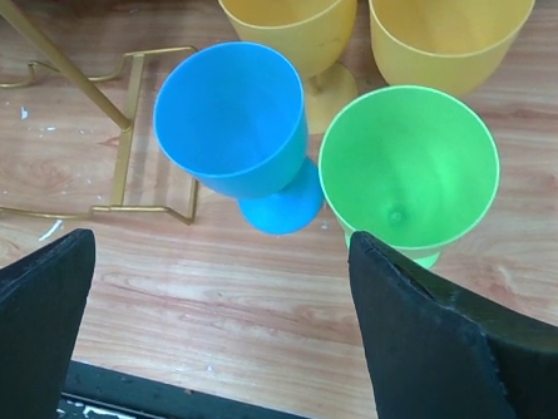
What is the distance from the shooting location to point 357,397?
373 millimetres

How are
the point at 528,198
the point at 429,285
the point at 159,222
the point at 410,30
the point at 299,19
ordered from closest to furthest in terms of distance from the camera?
the point at 429,285
the point at 410,30
the point at 299,19
the point at 528,198
the point at 159,222

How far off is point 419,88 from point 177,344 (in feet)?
0.92

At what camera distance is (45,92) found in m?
0.49

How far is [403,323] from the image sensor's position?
0.10m

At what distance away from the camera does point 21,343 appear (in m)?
0.10

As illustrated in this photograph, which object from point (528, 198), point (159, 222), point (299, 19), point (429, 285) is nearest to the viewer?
point (429, 285)

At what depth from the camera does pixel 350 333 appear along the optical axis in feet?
1.26

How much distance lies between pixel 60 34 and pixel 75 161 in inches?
6.18

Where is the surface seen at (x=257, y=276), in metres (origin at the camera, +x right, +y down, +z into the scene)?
(-0.018, 0.055, 0.407)

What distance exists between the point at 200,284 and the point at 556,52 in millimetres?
351

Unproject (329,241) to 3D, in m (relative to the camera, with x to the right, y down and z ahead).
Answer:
(0.040, 0.025, 0.403)

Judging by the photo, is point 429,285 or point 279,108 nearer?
point 429,285

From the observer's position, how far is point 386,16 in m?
0.30

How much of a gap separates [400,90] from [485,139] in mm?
47

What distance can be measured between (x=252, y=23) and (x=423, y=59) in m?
0.13

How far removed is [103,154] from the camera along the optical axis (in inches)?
18.20

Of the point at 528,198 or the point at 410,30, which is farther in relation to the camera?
the point at 528,198

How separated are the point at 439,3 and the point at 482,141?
0.13 meters

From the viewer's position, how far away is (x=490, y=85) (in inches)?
16.15

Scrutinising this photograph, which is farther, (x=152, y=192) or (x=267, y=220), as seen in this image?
(x=152, y=192)

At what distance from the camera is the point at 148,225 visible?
0.44 meters

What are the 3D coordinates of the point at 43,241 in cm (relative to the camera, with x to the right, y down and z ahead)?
(-22.5, 3.1, 45.1)
